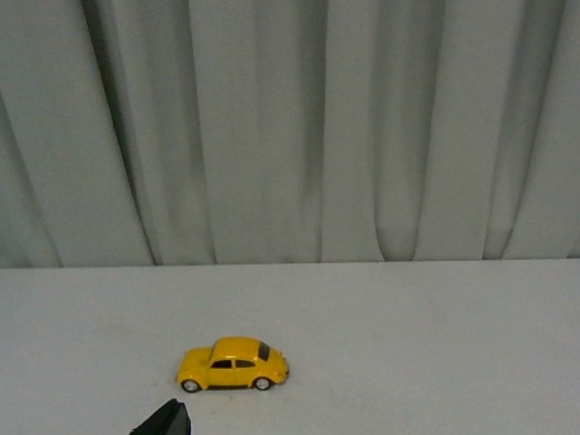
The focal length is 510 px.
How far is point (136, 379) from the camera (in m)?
0.49
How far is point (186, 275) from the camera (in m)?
0.64
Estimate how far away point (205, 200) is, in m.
0.57
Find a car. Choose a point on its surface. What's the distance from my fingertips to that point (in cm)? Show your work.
Where the fingertips would meet: at (369, 403), depth: about 10.0 cm
Car: at (237, 360), depth: about 44.3 cm
Forward = object depth - fingertip depth = 44.3 - 10.0 = 34.3 cm
Right of the fingertips: about -8.9 cm
Down from the fingertips: about 3.9 cm
Distance = sqrt(forward^2 + right^2 + down^2) = sqrt(34.3^2 + (-8.9)^2 + 3.9^2) = 35.6 cm
